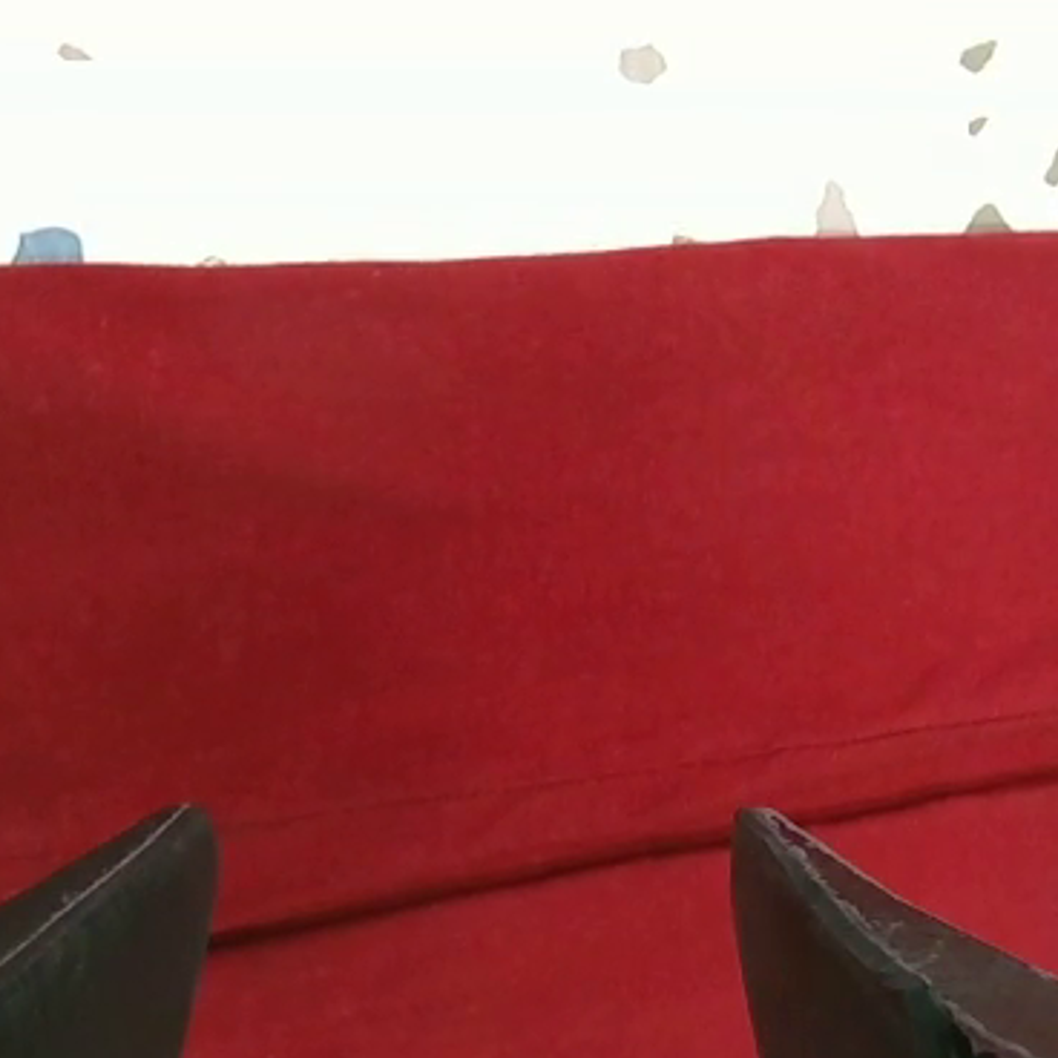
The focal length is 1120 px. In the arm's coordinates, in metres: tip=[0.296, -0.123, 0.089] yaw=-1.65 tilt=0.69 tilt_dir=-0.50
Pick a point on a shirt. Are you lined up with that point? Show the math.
Shirt: pixel (541, 521)
Where the gripper would land if it went straight down: (360, 694)
Gap right in the image ≈ 0.038 m
Gap up in the image ≈ 0.032 m
Image right, in the arm's axes = (cos(yaw), sin(yaw)) = (cos(-1.65), sin(-1.65)) = (-0.079, -0.997)
Image up, in the arm's axes = (-sin(yaw), cos(yaw)) = (0.997, -0.079)
Move = gap right * image right + gap up * image up = 0.038 * (-0.079, -0.997) + 0.032 * (0.997, -0.079) = (0.029, -0.040) m
Goal = tip + move = (0.296, -0.123) + (0.029, -0.040) = (0.325, -0.163) m
Distance to move = sqrt(0.029^2 + (-0.040)^2) = 0.049 m
Lined up (within 0.02 m)? 0.049 >= 0.02, so no
